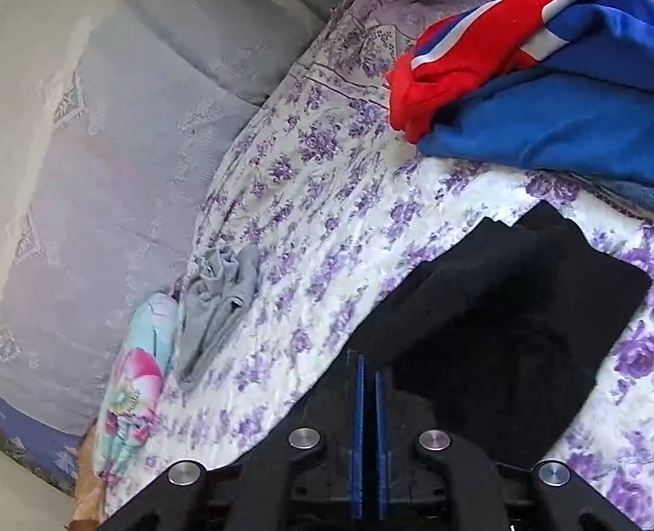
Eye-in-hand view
the pants at (x=510, y=314) depth (from camera) (meters) = 0.155
range to pixel (x=448, y=20) (meters) = 0.304
pixel (x=242, y=7) distance to camera (meters) = 0.699
pixel (x=529, y=5) or pixel (x=153, y=462) farther away = pixel (x=153, y=462)
